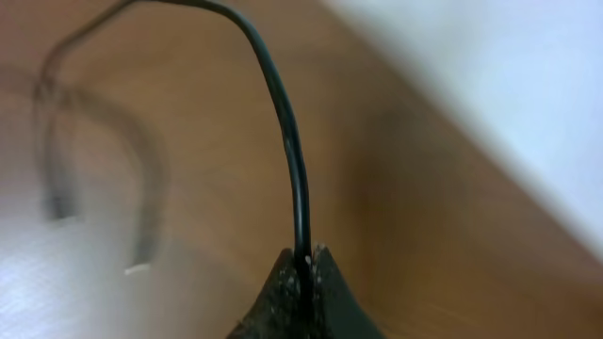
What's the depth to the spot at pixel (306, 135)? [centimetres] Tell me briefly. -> Around 35.4 cm.
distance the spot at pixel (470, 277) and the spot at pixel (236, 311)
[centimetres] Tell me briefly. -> approx 30.4 cm
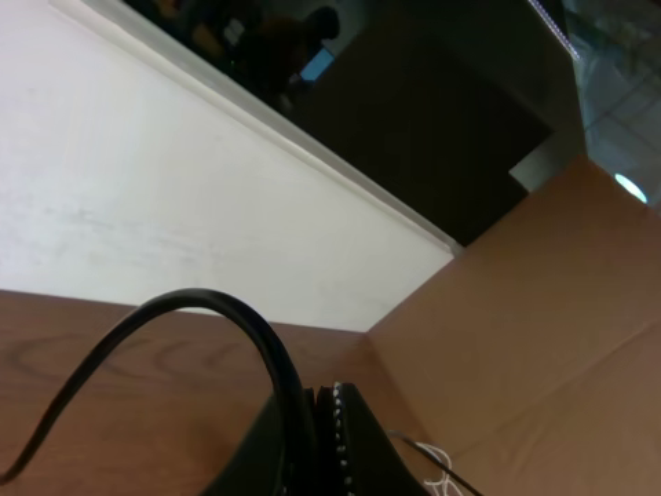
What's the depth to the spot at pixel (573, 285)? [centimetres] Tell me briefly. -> Around 107.9 cm.
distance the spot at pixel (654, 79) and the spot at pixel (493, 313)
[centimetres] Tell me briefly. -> approx 275.5 cm
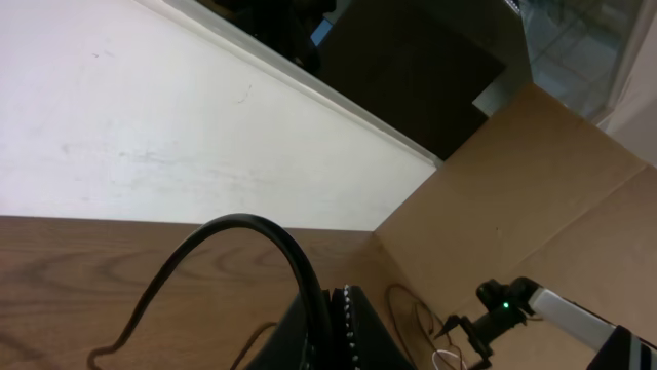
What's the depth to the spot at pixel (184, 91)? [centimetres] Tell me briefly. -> Around 47.3 cm.
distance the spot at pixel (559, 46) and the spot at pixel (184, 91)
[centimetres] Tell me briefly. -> approx 385.5 cm
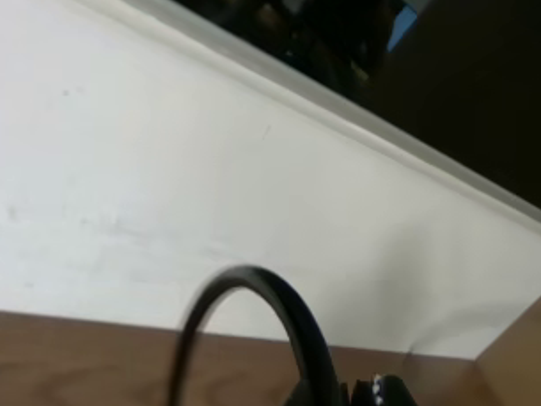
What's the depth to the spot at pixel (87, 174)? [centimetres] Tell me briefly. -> Around 59.2 cm.
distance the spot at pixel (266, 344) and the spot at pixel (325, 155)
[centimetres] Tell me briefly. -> approx 35.5 cm
